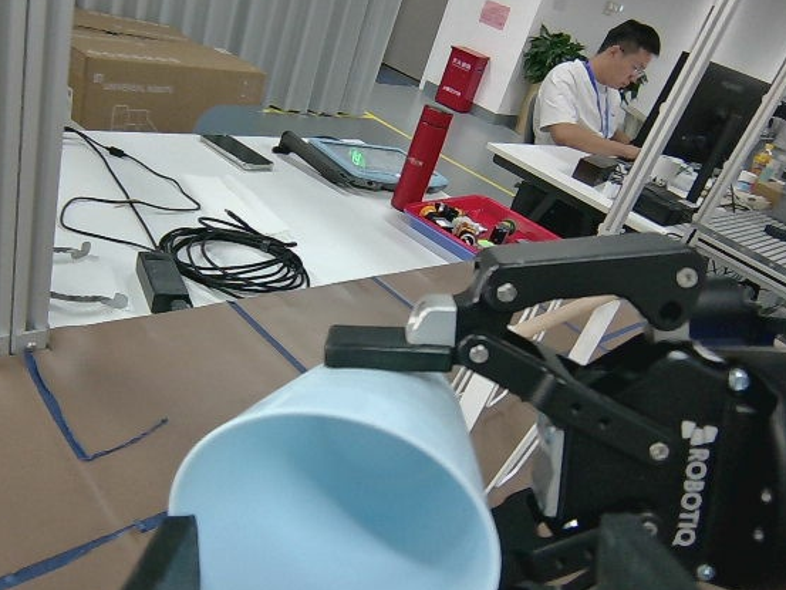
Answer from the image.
### Does the end effector need a leftward or rightward shift to align with the smooth pale blue plastic cup? Use a full sentence.
With the gripper as reference, the smooth pale blue plastic cup sits to the left.

### Moving forward 11 centimeters along where it's aimed, does the hand stay short of the smooth pale blue plastic cup?
no

